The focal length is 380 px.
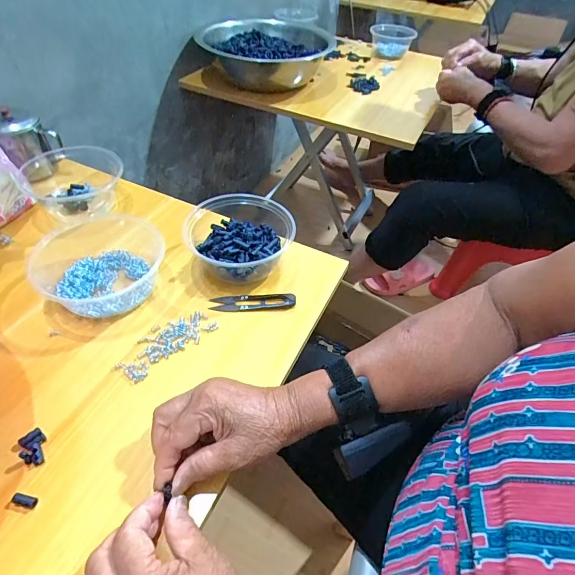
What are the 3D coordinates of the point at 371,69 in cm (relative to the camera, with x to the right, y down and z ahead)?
(22.1, -57.3, 99.2)

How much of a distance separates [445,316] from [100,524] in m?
0.33

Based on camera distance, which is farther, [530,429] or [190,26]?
[190,26]

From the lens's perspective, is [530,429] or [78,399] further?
[78,399]

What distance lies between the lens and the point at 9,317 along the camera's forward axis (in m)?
0.43

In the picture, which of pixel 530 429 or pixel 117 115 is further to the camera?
pixel 117 115

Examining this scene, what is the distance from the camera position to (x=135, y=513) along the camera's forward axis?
11.10 inches

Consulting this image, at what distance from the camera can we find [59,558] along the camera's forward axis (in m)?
0.29

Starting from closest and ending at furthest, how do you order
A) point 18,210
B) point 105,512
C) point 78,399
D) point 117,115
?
point 105,512 < point 78,399 < point 18,210 < point 117,115

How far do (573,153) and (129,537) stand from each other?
0.89 metres

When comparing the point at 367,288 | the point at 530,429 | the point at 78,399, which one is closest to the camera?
the point at 530,429

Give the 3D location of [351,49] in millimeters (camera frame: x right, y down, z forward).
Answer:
(186, -689, 1088)

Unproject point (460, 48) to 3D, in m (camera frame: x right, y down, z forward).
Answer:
(0.392, -0.541, 0.854)

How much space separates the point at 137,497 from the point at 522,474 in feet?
0.94

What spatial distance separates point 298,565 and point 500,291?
66.6 centimetres

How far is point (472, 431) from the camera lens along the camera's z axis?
0.23 m

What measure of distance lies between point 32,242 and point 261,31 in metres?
0.70

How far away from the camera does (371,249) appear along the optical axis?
93.7cm

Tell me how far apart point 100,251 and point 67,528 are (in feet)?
1.04

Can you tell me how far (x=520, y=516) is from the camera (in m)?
0.18

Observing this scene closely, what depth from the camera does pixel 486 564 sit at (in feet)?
0.61

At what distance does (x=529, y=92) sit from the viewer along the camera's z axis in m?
0.93

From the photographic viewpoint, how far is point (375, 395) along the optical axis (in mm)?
324
